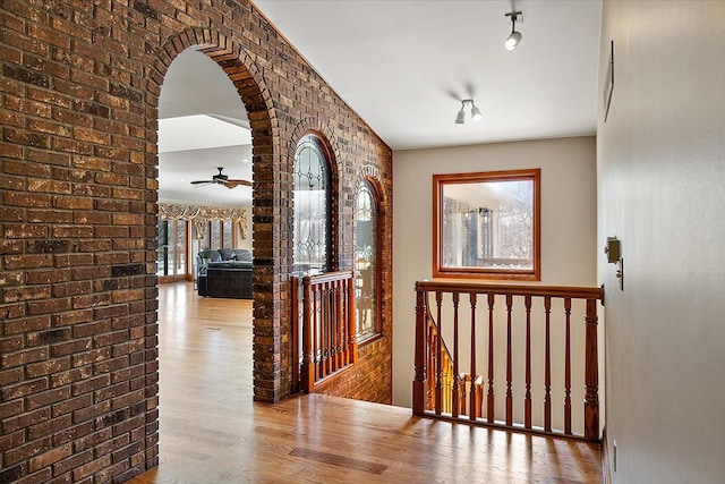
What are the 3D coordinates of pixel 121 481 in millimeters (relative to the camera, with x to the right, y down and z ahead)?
(-1202, 1194, 2537)

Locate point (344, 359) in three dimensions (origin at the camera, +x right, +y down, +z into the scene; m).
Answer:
(-0.17, 1.16, 5.00)

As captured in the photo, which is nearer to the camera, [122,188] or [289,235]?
[122,188]

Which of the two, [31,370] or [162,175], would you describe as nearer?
[31,370]

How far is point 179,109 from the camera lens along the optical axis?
5.17 metres

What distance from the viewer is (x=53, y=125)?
2.22 meters

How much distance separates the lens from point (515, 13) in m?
3.50

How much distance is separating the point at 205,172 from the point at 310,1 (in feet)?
23.9

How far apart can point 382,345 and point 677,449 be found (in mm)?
5590

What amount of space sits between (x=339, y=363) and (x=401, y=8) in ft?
10.2

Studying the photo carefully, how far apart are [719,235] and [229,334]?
6607mm

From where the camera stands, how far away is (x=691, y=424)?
743 mm

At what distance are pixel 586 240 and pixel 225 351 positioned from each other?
168 inches

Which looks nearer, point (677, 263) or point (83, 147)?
point (677, 263)

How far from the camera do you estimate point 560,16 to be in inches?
139

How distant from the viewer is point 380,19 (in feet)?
12.2

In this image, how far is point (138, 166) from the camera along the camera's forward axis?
8.73 feet

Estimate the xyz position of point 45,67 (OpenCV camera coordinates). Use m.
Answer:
(-1.36, -0.75, 2.19)

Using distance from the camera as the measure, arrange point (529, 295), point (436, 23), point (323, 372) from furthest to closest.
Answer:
point (323, 372)
point (436, 23)
point (529, 295)

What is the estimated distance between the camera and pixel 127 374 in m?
2.58

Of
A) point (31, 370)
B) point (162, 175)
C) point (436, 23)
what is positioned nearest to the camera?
point (31, 370)

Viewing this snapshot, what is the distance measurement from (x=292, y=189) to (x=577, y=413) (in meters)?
4.24

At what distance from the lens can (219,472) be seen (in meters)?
2.68
